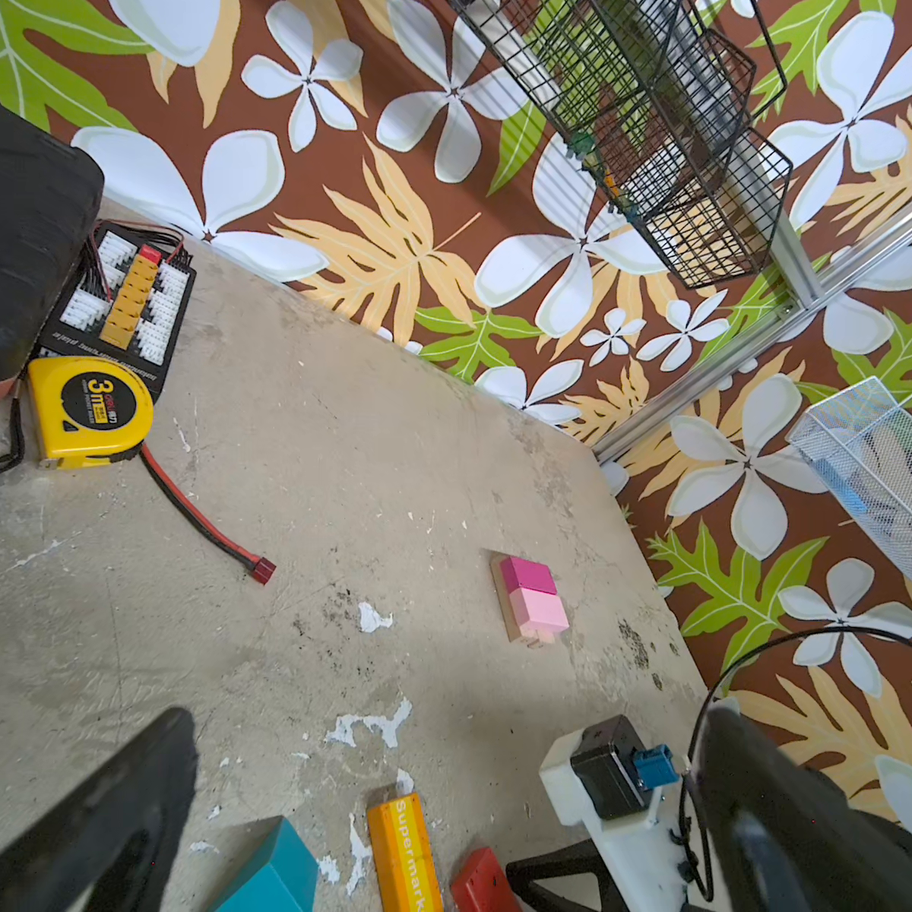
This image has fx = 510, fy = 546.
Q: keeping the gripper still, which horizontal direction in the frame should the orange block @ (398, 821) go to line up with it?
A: right
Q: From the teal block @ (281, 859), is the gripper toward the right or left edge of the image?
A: right
